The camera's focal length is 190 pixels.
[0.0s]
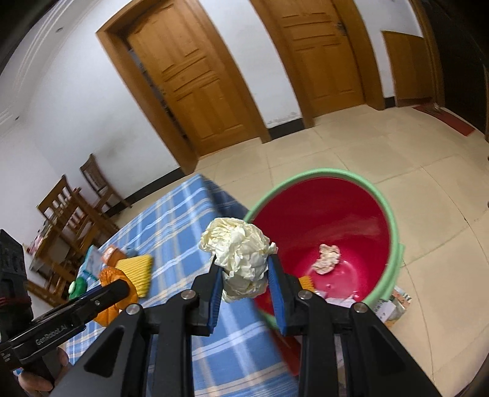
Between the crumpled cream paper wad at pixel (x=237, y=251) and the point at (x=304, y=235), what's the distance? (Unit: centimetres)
32.6 cm
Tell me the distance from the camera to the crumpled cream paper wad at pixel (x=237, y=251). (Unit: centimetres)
10.9 cm
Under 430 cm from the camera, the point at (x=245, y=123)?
Yes
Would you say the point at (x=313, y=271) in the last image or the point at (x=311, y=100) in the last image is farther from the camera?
The point at (x=311, y=100) in the last image
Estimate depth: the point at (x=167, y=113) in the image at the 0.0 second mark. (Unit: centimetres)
168.4 cm
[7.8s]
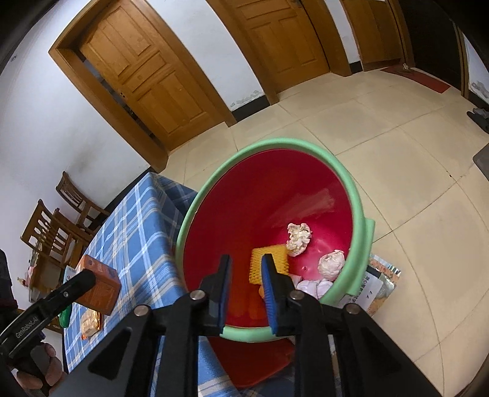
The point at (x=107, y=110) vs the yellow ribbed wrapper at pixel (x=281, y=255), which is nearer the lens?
The yellow ribbed wrapper at pixel (x=281, y=255)
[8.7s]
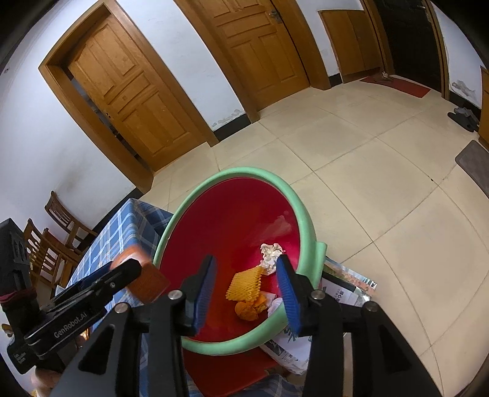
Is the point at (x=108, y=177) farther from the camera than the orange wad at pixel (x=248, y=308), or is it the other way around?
The point at (x=108, y=177)
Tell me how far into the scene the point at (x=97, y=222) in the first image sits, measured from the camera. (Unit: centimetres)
132.9 cm
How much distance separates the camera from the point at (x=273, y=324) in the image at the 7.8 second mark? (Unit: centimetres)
7.0 cm
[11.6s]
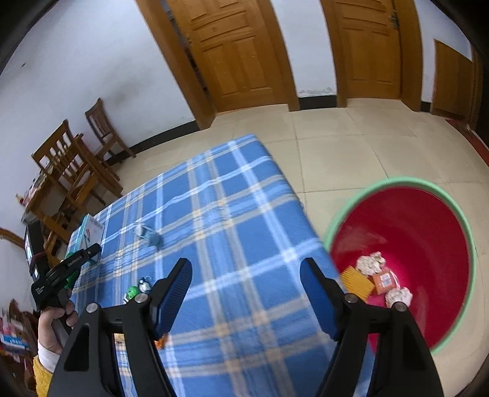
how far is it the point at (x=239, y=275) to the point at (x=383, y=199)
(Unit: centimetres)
22.6 cm
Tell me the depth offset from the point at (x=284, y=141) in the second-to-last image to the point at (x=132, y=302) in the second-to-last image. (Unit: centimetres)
-103.9 cm
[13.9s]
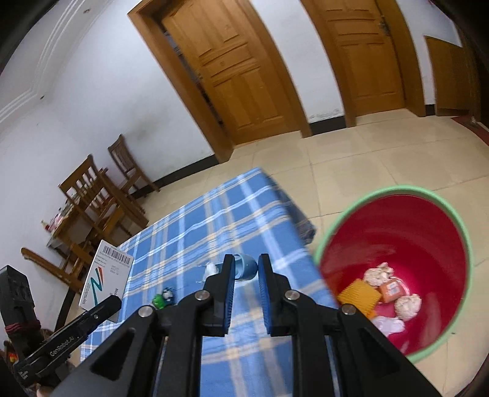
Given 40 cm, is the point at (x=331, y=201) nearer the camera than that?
No
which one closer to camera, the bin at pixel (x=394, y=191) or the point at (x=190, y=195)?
The bin at pixel (x=394, y=191)
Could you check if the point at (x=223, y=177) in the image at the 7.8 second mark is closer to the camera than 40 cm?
Yes
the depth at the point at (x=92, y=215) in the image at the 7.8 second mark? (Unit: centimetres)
197.4 cm
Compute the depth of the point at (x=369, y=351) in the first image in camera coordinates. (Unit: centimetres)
4.1 cm
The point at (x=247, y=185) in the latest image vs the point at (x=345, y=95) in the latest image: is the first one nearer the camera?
Yes
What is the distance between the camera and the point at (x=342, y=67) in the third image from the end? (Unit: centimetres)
135.1 cm
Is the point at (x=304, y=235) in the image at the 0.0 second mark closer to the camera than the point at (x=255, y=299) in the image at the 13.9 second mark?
No
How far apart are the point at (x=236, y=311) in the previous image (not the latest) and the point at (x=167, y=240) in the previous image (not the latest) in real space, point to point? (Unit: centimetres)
13.6 cm
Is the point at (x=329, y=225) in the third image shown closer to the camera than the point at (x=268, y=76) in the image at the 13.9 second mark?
Yes
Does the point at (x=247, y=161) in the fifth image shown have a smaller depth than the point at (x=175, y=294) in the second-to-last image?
No
